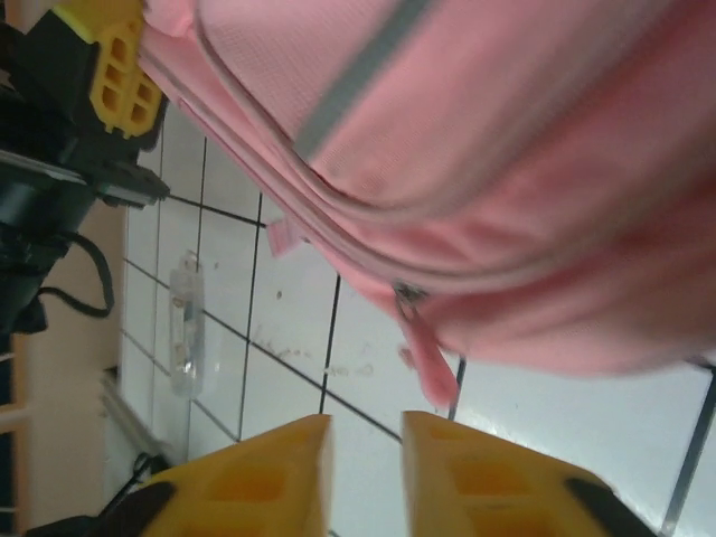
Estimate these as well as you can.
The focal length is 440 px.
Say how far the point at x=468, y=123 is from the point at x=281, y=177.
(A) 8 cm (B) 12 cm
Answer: A
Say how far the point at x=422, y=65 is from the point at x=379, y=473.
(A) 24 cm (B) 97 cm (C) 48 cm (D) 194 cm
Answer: A
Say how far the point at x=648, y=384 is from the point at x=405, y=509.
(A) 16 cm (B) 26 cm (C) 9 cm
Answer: A
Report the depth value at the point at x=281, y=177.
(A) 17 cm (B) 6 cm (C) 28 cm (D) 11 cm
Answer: A
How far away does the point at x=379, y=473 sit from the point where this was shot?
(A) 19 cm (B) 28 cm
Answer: B
